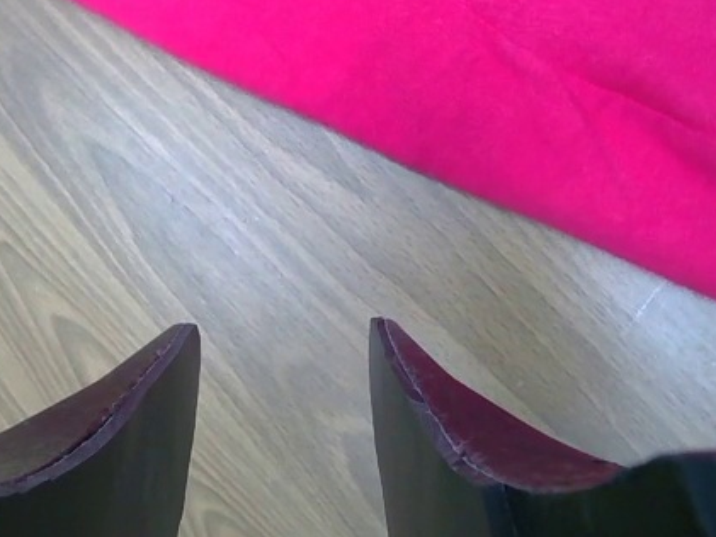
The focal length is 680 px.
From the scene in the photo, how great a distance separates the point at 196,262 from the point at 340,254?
60 millimetres

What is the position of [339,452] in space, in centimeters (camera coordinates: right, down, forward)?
(-0.7, 6.9, 25.5)

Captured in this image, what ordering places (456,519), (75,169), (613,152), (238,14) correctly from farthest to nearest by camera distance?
1. (75,169)
2. (238,14)
3. (613,152)
4. (456,519)

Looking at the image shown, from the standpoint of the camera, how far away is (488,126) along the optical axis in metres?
0.23

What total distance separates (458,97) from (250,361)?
125 millimetres

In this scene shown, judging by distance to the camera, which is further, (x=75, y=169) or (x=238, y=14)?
(x=75, y=169)

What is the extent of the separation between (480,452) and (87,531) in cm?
4.6

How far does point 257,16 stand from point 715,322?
188 millimetres

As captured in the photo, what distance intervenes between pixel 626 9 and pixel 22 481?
0.707 feet

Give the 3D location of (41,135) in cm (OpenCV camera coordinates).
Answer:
(-13.8, -5.8, 28.2)

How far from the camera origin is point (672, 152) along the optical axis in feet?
0.70

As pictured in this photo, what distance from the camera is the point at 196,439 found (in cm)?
27.0

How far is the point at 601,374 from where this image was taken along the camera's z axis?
9.02 inches

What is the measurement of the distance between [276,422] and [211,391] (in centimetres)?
2.9

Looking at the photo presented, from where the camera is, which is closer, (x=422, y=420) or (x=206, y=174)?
(x=422, y=420)

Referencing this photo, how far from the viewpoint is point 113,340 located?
0.28m

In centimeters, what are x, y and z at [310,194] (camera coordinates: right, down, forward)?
(-1.8, -2.8, 25.2)

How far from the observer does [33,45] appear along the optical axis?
28.0 cm

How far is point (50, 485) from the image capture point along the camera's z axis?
0.06 m

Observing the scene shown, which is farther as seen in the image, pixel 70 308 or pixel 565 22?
pixel 70 308

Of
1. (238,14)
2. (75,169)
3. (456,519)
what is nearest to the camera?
(456,519)

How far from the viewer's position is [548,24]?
0.720ft

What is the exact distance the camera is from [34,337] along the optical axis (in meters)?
0.29
